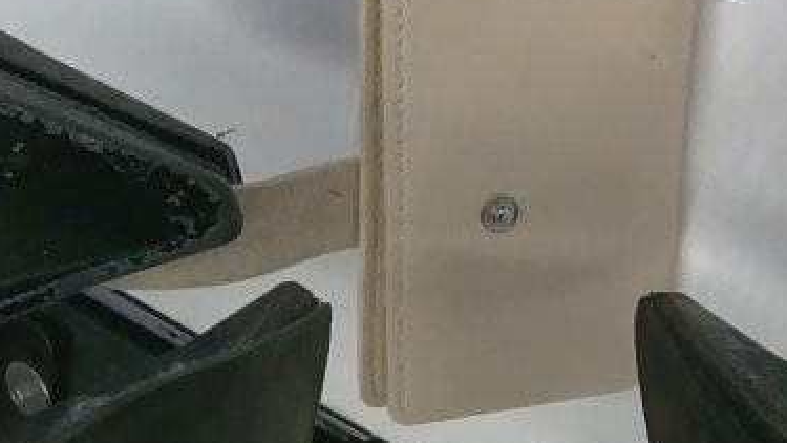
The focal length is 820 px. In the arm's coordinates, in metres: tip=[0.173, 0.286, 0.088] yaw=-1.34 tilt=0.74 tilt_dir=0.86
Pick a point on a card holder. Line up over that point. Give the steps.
Card holder: at (508, 196)
Going straight down, the gripper lands at: (568, 239)
Error right in the image ≈ -0.009 m
Error up in the image ≈ 0.011 m
Image right, in the arm's axes = (cos(yaw), sin(yaw)) = (cos(-1.34), sin(-1.34)) = (0.229, -0.973)
Image up, in the arm's axes = (-sin(yaw), cos(yaw)) = (0.973, 0.229)
Move = error right × image right + error up × image up = -0.009 × (0.229, -0.973) + 0.011 × (0.973, 0.229) = (0.009, 0.011) m
Target = tip + move = (0.173, 0.286) + (0.009, 0.011) = (0.182, 0.297) m
Length of the move = √(0.009² + 0.011²) = 0.014 m
Lined up before moving (within 0.02 m)? 0.014 < 0.02, so yes
